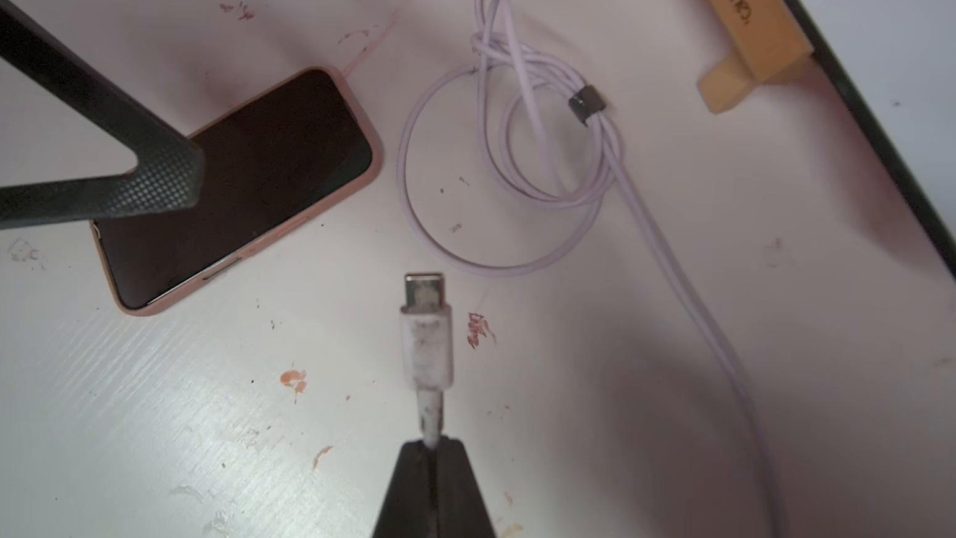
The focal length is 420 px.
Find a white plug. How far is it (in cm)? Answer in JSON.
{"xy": [428, 370], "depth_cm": 8.7}
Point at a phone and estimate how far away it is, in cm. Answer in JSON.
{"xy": [292, 151], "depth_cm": 22.7}
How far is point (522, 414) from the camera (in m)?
0.195
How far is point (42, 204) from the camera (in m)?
0.105
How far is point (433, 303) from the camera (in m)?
0.088
